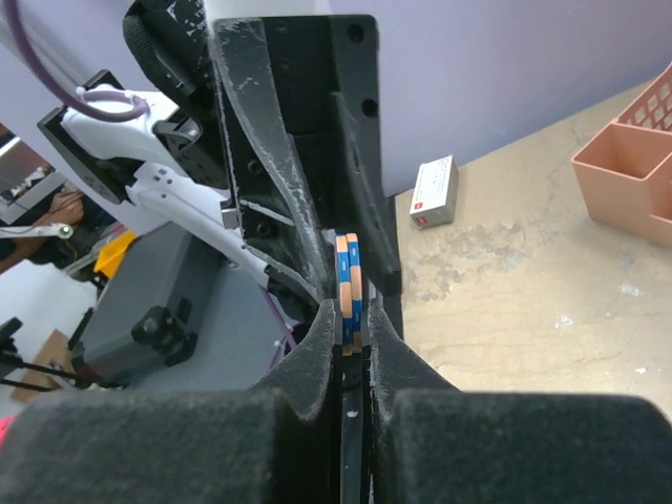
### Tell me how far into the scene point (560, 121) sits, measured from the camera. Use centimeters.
65.4 cm.

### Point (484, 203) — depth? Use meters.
0.632 m.

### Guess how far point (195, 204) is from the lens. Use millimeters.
527 mm.

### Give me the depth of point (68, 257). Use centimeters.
161.3 cm.

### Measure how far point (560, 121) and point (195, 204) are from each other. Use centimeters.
52.3 cm.

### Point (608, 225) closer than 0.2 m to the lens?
No.

